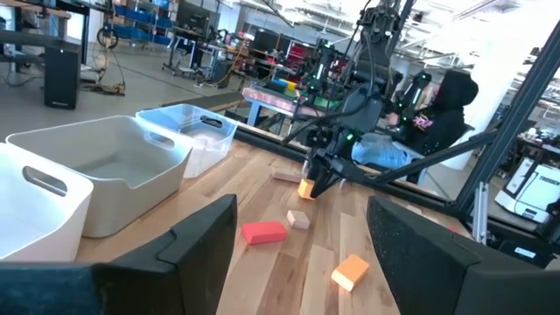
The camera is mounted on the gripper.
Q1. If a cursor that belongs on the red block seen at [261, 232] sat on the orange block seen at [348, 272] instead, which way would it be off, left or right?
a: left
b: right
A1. b

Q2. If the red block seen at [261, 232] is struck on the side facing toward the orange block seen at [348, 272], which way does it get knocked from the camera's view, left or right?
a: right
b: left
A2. b

